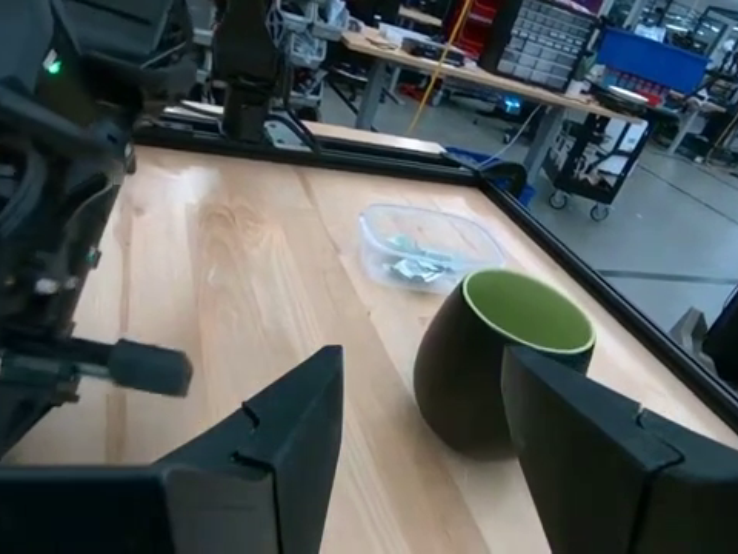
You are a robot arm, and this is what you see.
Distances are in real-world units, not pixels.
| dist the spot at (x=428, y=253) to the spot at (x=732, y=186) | 5.88 metres |
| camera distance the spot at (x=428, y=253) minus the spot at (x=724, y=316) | -1.37 metres |
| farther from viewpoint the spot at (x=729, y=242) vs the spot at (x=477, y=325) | the spot at (x=729, y=242) |
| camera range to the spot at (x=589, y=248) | 2.87 metres |
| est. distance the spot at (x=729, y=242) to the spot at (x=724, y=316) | 2.31 metres |
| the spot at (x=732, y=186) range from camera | 5.02 metres |
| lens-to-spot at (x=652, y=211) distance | 3.81 metres |
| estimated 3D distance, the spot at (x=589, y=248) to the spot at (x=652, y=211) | 1.35 metres |
